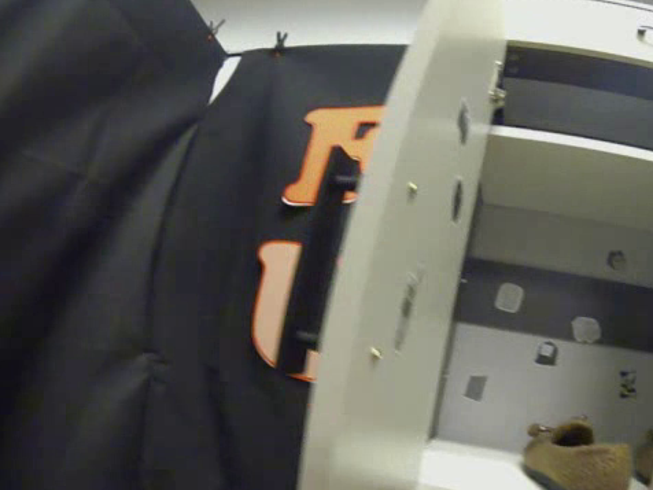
- Need depth of the spot at pixel [631, 350] from the camera.
- roughly 54.9 cm
- please estimate depth for the spot at pixel [472, 8]
- roughly 30.1 cm
- Range to the spot at pixel [345, 63]?
- roughly 115.0 cm
- how far away is the spot at pixel [183, 305] from the camera in this shot
- roughly 100.7 cm
- How do the spot at pixel [480, 420] and the spot at pixel [270, 261] compare, which is closer to the camera?
- the spot at pixel [480, 420]
